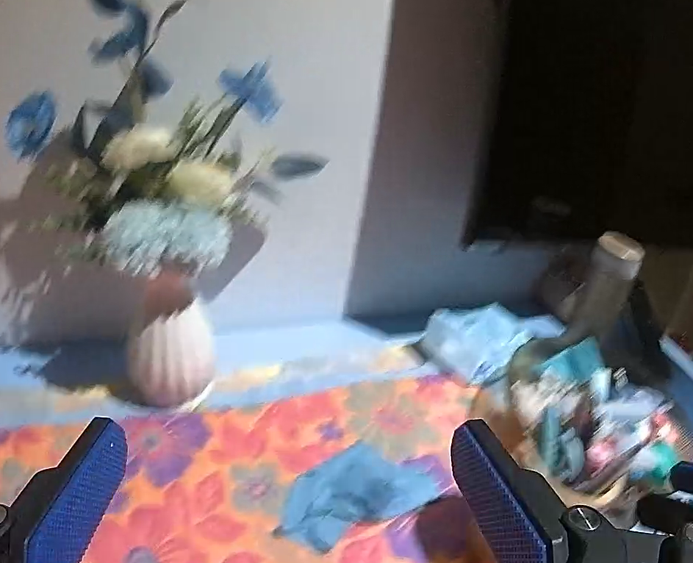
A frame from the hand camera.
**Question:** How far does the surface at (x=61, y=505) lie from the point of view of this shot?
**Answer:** 0.067 metres.

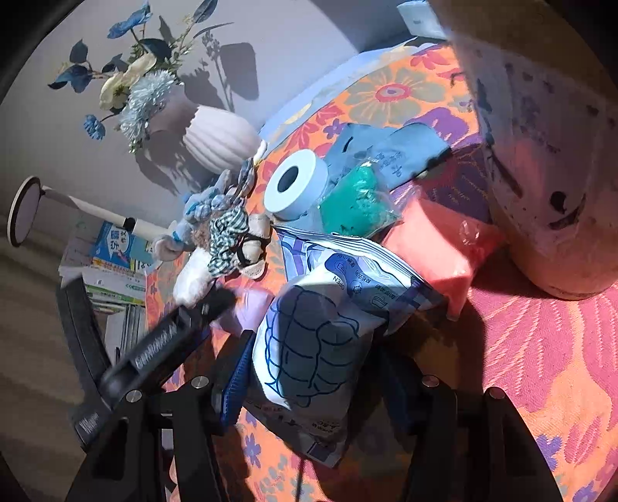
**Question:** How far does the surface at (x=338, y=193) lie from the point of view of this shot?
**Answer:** 0.132 metres.

